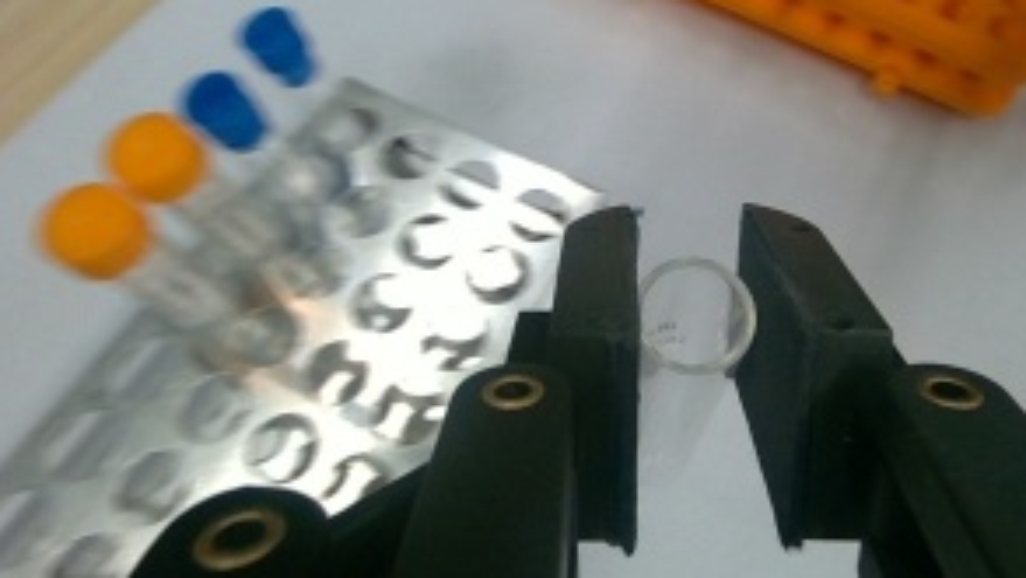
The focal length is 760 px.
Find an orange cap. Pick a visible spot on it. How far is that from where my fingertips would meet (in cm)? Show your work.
Where the fingertips would meet: pixel (681, 271), depth ≈ 11.4 cm
Orange cap: pixel (99, 229), depth ≈ 17.1 cm
Forward = object depth − fingertip depth = 17.1 − 11.4 = 5.7 cm
Right of the fingertips ≈ -12.7 cm
Down from the fingertips ≈ -0.6 cm
Total distance = √(forward² + right² + down²) = √(5.7² + (-12.7)² + (-0.6)²) = 13.9 cm
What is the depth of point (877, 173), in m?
0.338
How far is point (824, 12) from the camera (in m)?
0.353
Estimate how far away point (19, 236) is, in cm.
30.8
